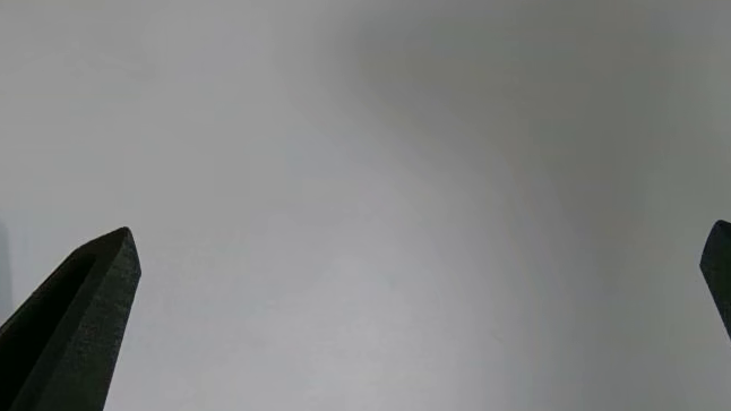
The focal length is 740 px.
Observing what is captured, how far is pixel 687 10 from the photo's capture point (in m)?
0.269

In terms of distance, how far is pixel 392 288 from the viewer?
28.7 centimetres

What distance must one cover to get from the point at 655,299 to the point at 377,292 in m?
0.106

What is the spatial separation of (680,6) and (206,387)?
23.0 centimetres

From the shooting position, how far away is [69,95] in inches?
11.55

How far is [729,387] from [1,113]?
303 millimetres

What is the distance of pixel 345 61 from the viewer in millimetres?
282

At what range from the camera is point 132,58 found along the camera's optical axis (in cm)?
29.0

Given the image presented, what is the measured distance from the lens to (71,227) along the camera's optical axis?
0.977 feet

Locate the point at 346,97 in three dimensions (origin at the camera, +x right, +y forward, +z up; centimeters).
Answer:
(-0.7, 28.3, 4.0)

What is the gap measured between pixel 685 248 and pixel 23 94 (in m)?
0.262

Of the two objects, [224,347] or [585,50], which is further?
[224,347]

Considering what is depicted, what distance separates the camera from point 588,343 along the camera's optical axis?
280mm

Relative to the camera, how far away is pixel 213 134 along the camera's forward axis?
0.289m

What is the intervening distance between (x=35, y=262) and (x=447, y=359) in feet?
0.566

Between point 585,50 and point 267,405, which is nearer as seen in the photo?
point 585,50

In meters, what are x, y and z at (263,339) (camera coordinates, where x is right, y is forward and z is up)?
(-0.041, 0.293, -0.054)

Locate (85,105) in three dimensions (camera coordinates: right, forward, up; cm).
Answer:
(-11.0, 29.3, 3.8)

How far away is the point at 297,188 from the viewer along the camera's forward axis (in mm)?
287

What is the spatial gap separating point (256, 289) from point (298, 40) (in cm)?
9.7
